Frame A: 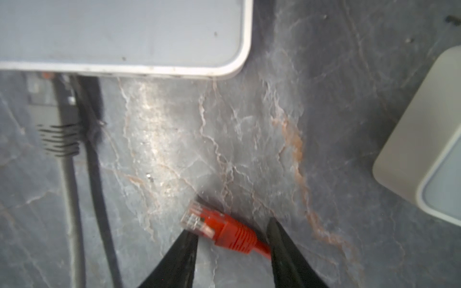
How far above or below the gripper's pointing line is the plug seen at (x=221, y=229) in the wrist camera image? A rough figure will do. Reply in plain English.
Should be 10 millimeters up.

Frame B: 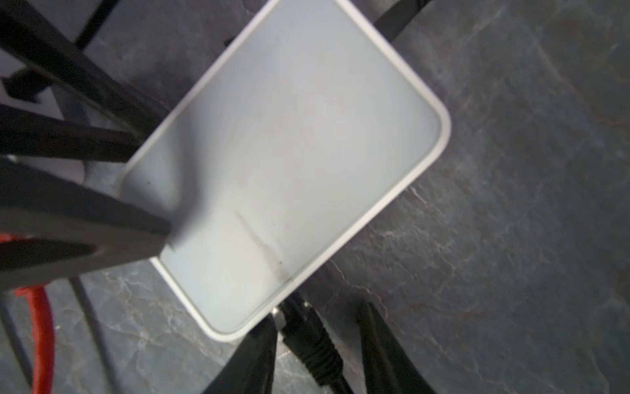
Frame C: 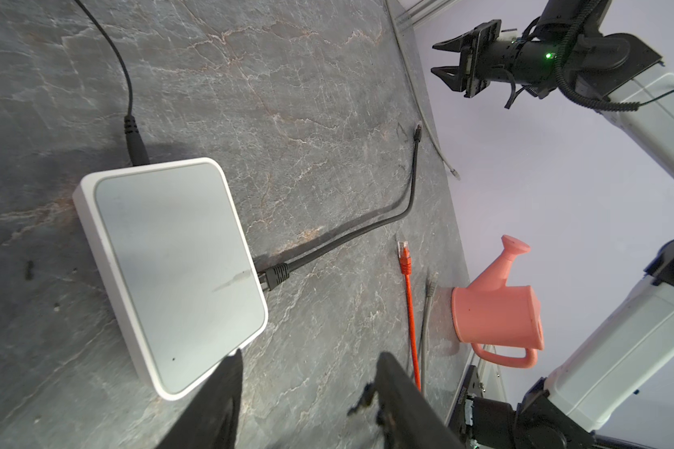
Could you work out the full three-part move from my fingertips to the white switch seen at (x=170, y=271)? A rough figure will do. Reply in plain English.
It's 64 millimeters to the left, 4 millimeters up and 49 millimeters forward.

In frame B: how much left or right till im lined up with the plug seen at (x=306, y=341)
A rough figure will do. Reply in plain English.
Should be 4 millimeters to the left.

